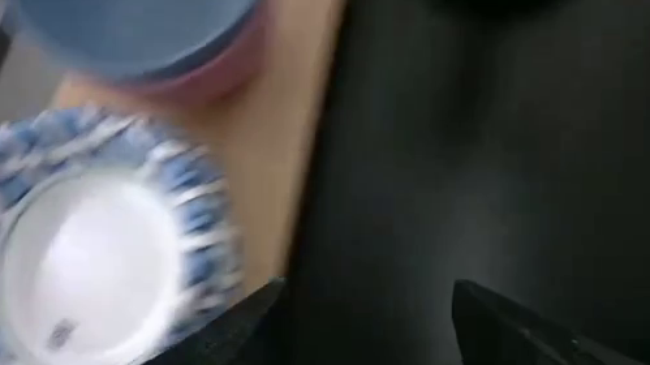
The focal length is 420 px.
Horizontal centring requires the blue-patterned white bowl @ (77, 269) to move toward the right.
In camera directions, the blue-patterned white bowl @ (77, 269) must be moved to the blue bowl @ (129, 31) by 5 cm to the right, 14 cm up and 3 cm back.
